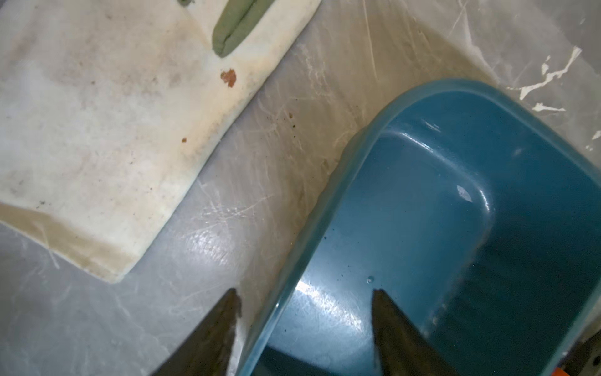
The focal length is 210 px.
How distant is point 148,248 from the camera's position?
5.80 inches

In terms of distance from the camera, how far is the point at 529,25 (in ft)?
0.52

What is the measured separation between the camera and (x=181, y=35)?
12.7cm

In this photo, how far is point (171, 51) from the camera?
0.418ft

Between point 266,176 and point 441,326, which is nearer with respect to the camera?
point 266,176

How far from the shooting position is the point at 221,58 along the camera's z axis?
13.2 cm

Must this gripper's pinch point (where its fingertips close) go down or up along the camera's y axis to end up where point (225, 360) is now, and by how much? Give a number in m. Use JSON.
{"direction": "down", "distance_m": 0.018}

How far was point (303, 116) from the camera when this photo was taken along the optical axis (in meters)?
0.15

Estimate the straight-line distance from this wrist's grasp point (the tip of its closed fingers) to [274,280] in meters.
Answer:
0.08

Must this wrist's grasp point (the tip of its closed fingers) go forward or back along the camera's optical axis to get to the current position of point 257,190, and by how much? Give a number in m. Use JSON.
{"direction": "forward", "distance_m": 0.059}

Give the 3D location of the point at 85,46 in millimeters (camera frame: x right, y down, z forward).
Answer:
(-125, -73, 120)

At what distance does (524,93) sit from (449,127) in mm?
89

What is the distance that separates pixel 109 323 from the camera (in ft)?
0.51

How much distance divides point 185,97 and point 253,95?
42mm

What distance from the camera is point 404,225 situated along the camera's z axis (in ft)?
0.55

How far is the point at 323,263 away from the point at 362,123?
10.5 centimetres

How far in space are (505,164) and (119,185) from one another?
25.8cm

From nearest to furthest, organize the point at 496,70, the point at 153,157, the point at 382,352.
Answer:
the point at 382,352 < the point at 153,157 < the point at 496,70

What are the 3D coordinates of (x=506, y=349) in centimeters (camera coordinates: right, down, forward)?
(13.6, 10.5, 14.0)

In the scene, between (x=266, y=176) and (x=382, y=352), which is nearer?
(x=382, y=352)

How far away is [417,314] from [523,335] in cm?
6.6

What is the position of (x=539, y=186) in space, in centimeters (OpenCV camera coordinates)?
(15.5, 0.3, 13.7)

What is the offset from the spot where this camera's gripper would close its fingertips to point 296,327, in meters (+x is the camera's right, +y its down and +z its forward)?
(-0.005, 0.061, 0.076)

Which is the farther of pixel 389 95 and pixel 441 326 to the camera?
pixel 441 326

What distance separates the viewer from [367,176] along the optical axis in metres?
0.16

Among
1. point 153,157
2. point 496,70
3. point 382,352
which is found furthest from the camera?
point 496,70

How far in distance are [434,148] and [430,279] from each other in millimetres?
104
